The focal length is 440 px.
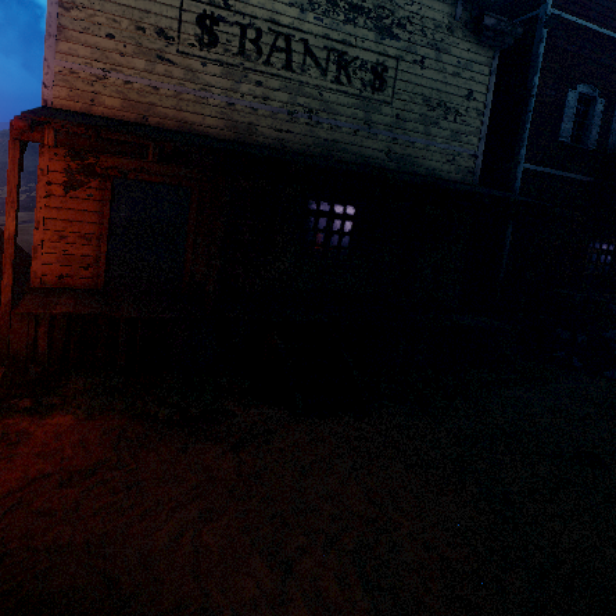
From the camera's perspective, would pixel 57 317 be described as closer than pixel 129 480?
No

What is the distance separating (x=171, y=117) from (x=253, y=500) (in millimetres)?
6995

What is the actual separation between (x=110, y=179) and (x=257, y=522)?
653 cm

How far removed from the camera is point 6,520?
366cm

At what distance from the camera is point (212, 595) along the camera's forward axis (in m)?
3.36

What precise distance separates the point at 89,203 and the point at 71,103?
5.91ft

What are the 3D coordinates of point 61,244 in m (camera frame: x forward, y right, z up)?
(7.85, -4.62, 1.19)

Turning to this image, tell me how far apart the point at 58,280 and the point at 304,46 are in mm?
6896

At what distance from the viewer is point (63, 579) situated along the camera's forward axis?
3235 mm

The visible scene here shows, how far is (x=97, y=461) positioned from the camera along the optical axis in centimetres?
466

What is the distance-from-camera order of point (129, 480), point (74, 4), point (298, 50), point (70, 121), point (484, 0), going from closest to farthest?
point (129, 480), point (70, 121), point (74, 4), point (298, 50), point (484, 0)

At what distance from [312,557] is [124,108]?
7.77m

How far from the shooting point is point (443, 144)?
10955mm

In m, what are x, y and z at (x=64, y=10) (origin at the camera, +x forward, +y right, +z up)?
(7.00, -4.26, 5.22)

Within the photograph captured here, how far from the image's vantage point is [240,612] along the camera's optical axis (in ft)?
10.7

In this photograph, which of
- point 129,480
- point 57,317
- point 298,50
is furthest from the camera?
point 298,50

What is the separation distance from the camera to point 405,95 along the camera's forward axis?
10238 mm

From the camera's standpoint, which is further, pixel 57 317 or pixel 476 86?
pixel 476 86

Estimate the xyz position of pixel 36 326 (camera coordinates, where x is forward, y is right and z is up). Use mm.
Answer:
(6473, -4147, -274)

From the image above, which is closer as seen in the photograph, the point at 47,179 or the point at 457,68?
the point at 47,179

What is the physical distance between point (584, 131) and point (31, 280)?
14.8 m

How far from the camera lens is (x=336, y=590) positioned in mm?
3620

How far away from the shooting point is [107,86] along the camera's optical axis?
756cm
